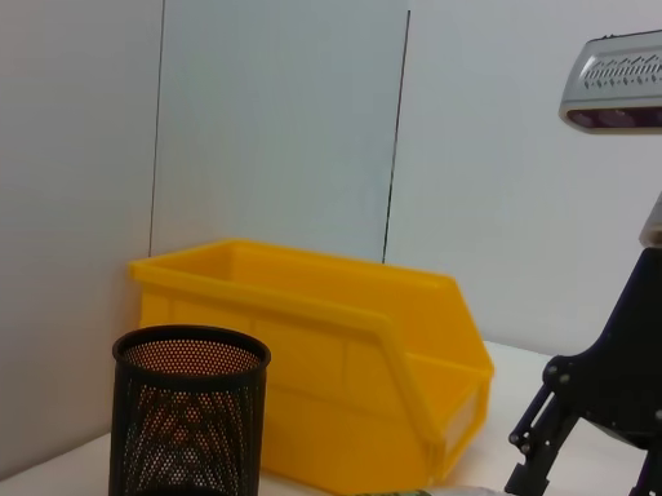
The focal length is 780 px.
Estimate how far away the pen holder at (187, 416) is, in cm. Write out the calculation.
Physical size ≈ 7.7 cm
Edge pixels: (112, 414), (263, 419)
Apparent size = √((263 - 112)² + (419 - 414)²) = 151 px
Distance = focal length · physical size / apparent size = 780 · 7.7 / 151 = 39.8 cm
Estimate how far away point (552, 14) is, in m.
0.787
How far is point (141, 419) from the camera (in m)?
0.386
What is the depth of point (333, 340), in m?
0.460
